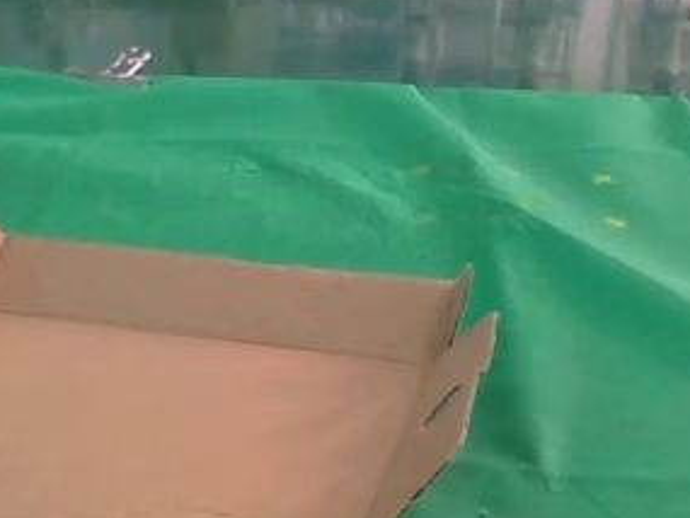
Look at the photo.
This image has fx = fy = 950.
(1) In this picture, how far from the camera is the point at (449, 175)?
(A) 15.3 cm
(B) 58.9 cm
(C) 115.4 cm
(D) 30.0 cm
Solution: (B) 58.9 cm
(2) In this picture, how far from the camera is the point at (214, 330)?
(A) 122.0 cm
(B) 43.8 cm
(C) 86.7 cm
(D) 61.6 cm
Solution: (B) 43.8 cm
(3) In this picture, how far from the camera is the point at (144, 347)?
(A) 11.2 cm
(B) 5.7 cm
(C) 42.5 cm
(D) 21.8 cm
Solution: (C) 42.5 cm
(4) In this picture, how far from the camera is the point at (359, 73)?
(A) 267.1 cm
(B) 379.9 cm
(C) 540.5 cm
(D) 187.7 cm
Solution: (A) 267.1 cm
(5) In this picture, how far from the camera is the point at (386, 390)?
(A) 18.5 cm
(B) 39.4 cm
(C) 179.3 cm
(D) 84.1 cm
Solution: (B) 39.4 cm
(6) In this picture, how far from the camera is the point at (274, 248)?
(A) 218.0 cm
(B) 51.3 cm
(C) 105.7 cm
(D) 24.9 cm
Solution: (B) 51.3 cm
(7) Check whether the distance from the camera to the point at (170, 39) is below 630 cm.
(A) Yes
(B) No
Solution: (A) Yes
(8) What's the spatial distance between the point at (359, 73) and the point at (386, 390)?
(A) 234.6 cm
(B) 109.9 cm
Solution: (A) 234.6 cm
